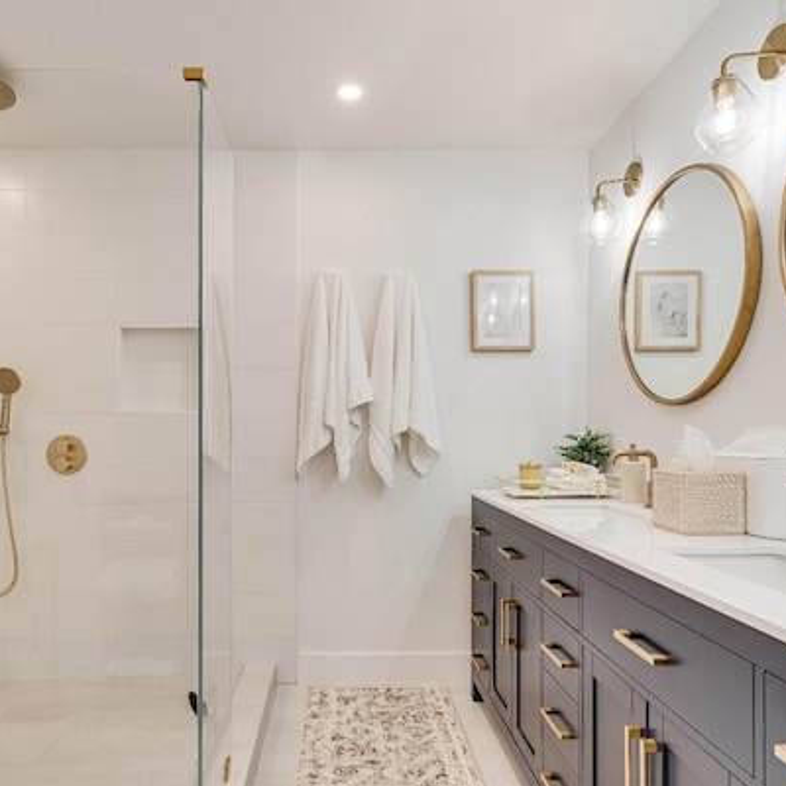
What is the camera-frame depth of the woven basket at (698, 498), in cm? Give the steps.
Edge pixels: (651, 502), (746, 502)
Real span across the view ≈ 24.1 cm
Span in the image = 746 - 651 = 95 px
Focal length ≈ 670 px
Depth = focal length * real span / span in the image = 670 * 24.1 / 95 = 170.0 cm
